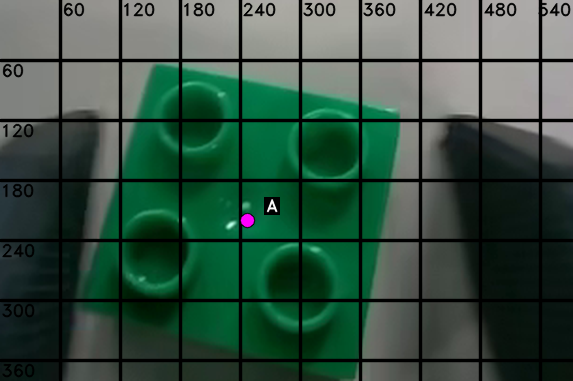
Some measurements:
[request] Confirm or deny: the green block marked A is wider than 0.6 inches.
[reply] yes
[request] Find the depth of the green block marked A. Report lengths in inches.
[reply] It's roughly 3.5 inches from the lens.
